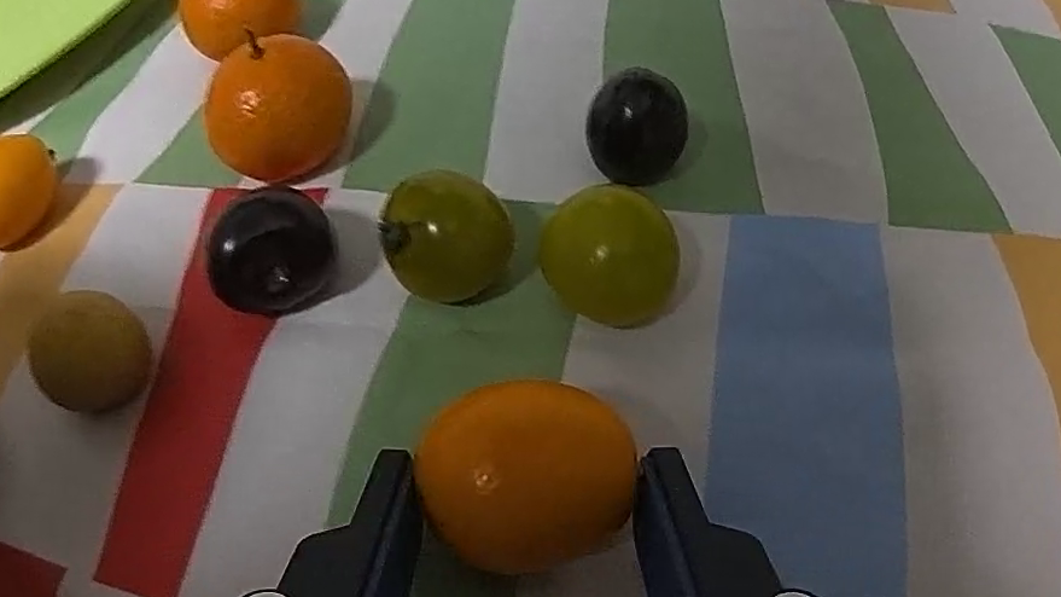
How wide do my fingers need to spread to hold the orange fruit (centimeters)? Number only.
3.4

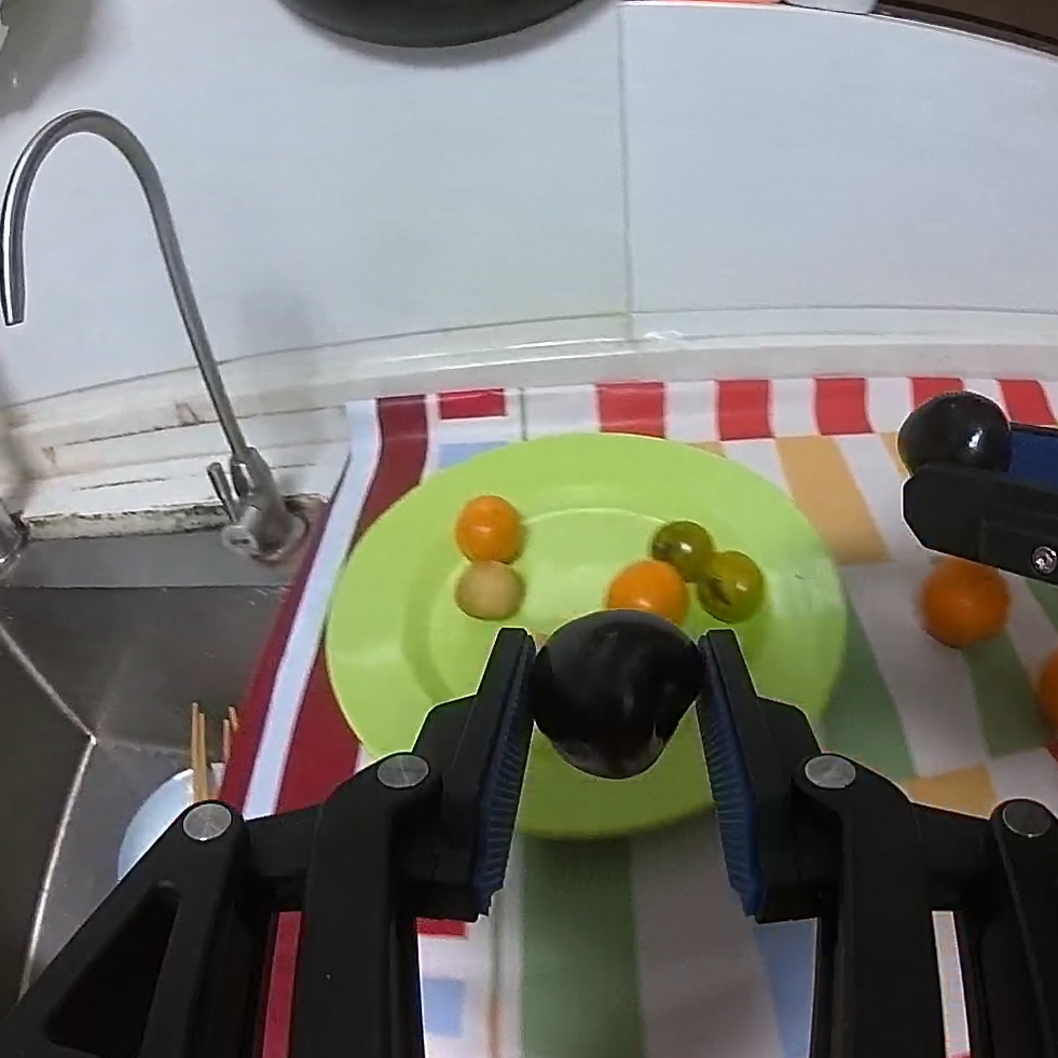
How wide do my fingers need to spread to hold the dark fruit (centimeters)? Number only.
2.6

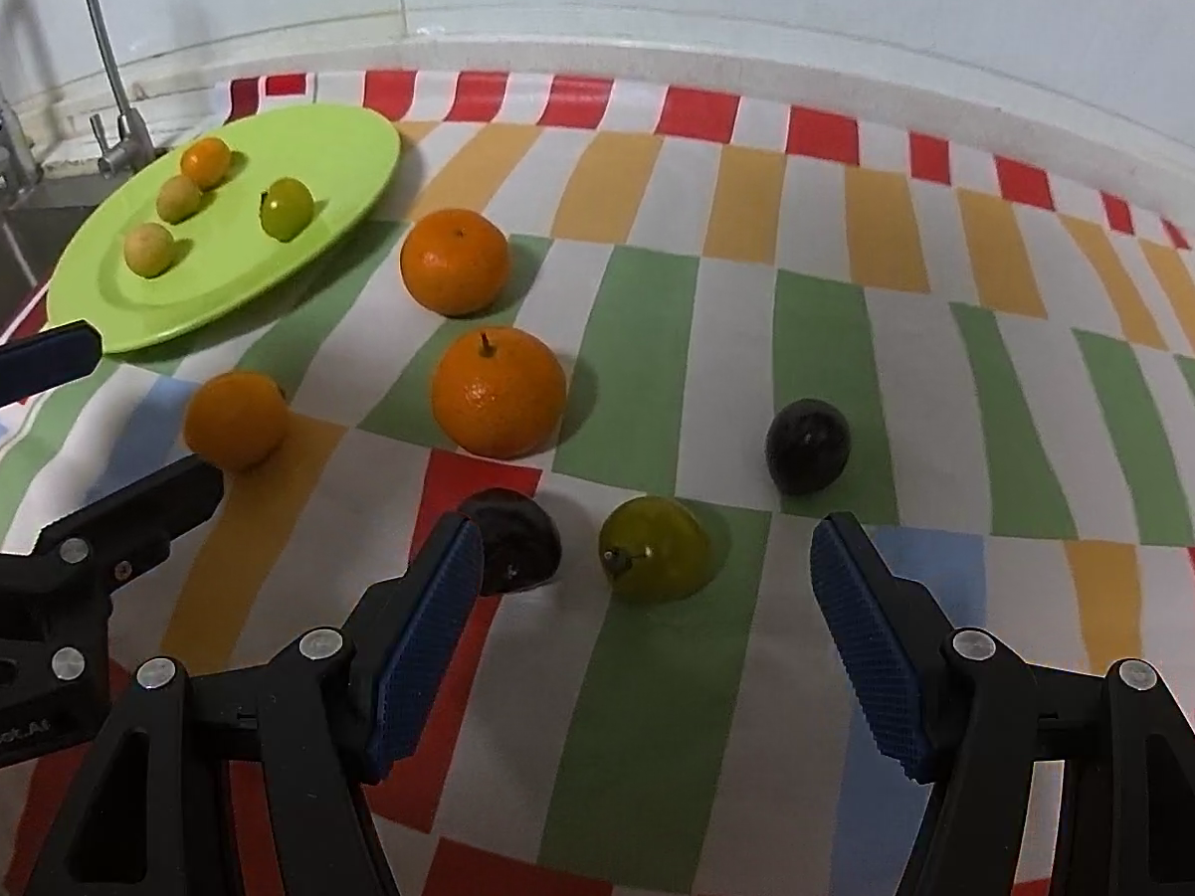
How wide do my fingers need to spread to hold the green fruit (centimeters)? Number only.
2.7

